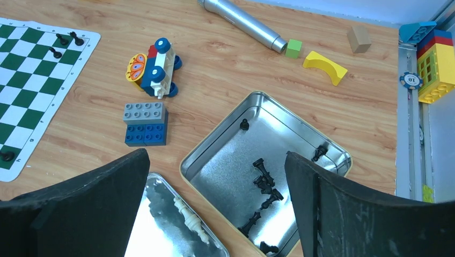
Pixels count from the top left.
**Question:** How far off is the blue-grey block @ <142, 113> from the board @ <38, 76>? Reply in plain English.
**Answer:** The distance of the board @ <38, 76> from the blue-grey block @ <142, 113> is about 0.270m.

**Question:** Guess the length of the blue-grey block @ <142, 113>. Reply in plain English.
**Answer:** The true length of the blue-grey block @ <142, 113>, not its pixel size, is 0.067m.

**Question:** Tell me how wide the blue-grey block @ <142, 113> is. Reply in plain English.
**Answer:** The real width of the blue-grey block @ <142, 113> is roughly 0.034m.

**Question:** Order the blue-grey block @ <142, 113> and the black pawn @ <78, 40> by distance to the camera: which is closest? Reply in plain English.
**Answer:** In the depth comparison of the blue-grey block @ <142, 113> and the black pawn @ <78, 40>, the closer one is the blue-grey block.

